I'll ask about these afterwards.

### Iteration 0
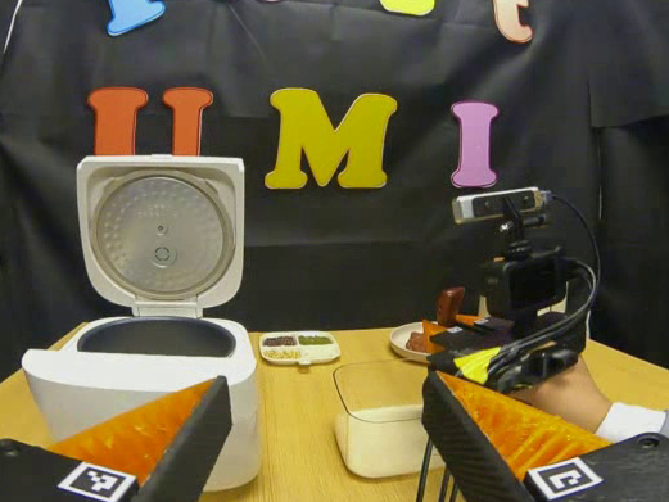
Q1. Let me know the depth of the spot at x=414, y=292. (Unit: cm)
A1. The spot at x=414, y=292 sits about 112.6 cm away.


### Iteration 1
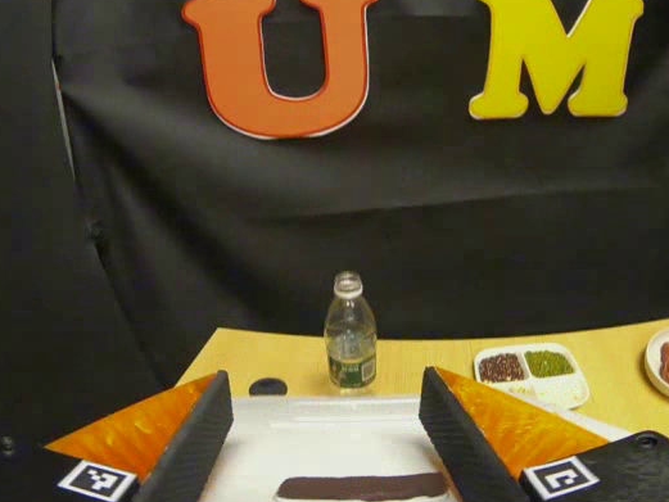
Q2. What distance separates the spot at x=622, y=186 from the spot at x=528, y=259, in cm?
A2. It's about 24.3 cm.

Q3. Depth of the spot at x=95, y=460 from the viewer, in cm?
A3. 8.0 cm from the camera.

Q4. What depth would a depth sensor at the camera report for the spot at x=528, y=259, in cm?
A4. Estimated at 70.6 cm.

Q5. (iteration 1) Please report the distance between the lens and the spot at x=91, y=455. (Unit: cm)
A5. Maybe 8.3 cm.

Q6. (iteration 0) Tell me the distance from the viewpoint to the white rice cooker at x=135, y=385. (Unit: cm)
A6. Looks like 27.1 cm.

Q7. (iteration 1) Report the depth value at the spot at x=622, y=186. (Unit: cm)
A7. I'd estimate 61.8 cm.

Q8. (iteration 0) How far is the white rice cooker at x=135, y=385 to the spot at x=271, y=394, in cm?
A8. Estimated: 34.9 cm.

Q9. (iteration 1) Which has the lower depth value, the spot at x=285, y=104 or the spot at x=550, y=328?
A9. Looks like the spot at x=285, y=104.

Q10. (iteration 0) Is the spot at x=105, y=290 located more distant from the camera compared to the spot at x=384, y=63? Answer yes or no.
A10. No

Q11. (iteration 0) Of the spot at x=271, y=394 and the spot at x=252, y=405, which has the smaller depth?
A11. The spot at x=252, y=405 sits closer.

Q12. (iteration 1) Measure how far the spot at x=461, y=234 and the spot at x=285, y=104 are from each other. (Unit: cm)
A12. About 38.4 cm, straight-line.

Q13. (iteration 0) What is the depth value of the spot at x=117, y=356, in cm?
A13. Approximately 31.4 cm.

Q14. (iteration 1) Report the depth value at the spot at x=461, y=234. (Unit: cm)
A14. The depth is 68.7 cm.

